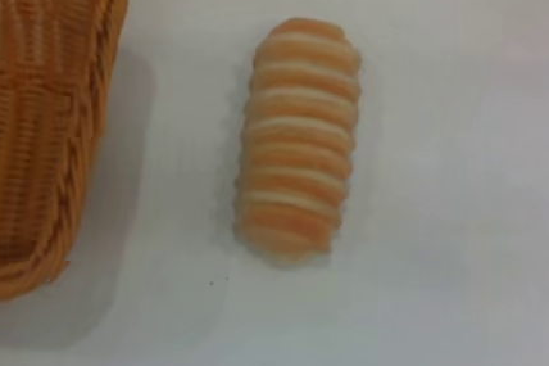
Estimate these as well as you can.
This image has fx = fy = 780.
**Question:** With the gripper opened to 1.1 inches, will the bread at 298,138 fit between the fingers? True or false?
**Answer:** False.

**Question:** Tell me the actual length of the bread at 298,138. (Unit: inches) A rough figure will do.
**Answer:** Somewhere around 6 inches.

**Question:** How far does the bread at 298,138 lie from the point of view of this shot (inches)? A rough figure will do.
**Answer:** It's about 17 inches away.

